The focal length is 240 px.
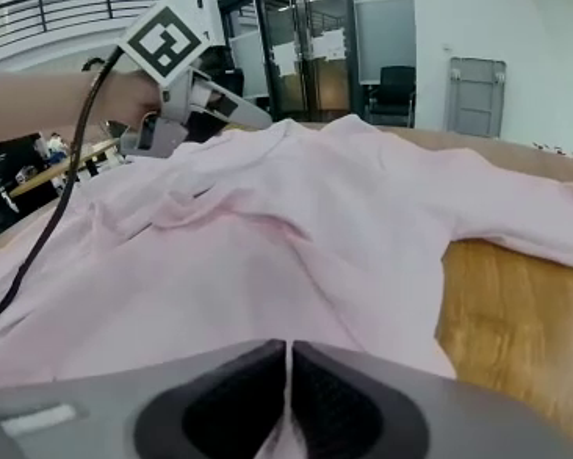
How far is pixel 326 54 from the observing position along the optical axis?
316.0 cm

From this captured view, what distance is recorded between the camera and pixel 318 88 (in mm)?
3572

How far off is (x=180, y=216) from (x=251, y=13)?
5038 mm

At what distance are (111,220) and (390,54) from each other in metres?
3.84

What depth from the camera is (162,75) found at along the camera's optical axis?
18.5 cm

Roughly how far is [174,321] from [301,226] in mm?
111

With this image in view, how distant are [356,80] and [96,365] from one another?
13.123ft

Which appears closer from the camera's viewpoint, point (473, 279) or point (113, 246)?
point (473, 279)

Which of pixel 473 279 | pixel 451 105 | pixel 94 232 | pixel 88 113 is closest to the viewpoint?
pixel 473 279

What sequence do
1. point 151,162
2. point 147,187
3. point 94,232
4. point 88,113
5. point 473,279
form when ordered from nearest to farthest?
point 473,279
point 88,113
point 94,232
point 147,187
point 151,162

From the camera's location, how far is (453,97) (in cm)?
224.3

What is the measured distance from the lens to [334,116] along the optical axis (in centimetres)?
368.5

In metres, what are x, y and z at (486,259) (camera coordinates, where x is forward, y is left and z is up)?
(0.140, -0.144, -0.022)

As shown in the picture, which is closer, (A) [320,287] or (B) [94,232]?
(A) [320,287]

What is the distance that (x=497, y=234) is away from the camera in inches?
5.77

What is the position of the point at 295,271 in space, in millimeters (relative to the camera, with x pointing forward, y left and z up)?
(149, -5, -27)

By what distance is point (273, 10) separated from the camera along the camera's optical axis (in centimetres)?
312.9

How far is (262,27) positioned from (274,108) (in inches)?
59.39

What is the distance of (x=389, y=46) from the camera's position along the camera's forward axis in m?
2.64

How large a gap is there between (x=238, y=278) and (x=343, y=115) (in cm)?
405.6

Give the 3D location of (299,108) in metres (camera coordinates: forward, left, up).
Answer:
(3.964, -0.236, 2.171)

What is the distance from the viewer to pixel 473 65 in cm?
191.3

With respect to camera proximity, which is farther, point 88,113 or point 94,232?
point 94,232
